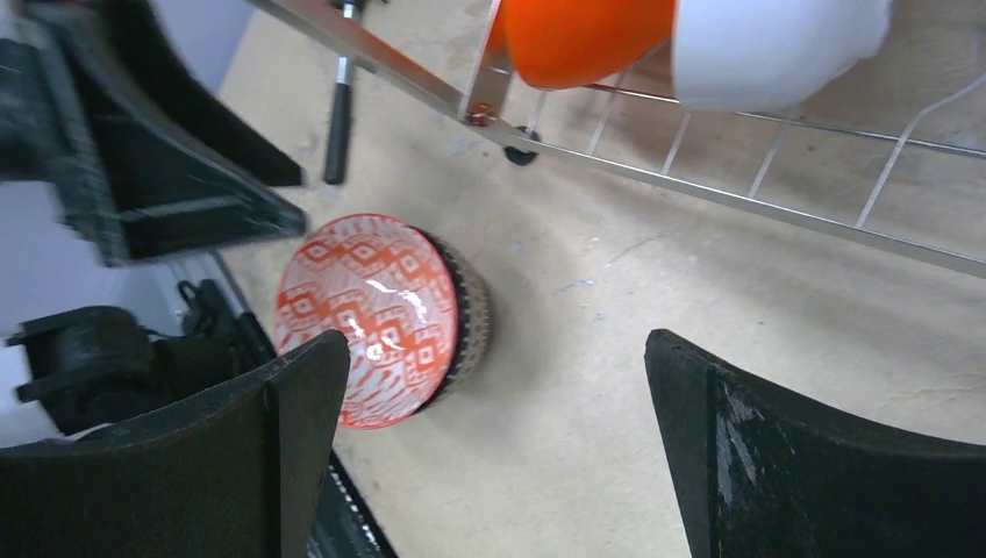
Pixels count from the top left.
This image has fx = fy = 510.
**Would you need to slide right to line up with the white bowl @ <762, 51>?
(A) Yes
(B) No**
A

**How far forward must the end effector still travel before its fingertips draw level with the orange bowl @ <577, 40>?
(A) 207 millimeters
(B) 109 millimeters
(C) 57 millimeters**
B

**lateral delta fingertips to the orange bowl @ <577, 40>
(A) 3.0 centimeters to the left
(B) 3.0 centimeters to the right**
B

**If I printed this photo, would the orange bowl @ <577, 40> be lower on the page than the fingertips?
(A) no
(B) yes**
A

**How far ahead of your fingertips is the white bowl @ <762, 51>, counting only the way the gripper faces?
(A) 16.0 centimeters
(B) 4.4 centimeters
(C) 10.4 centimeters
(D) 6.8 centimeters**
D

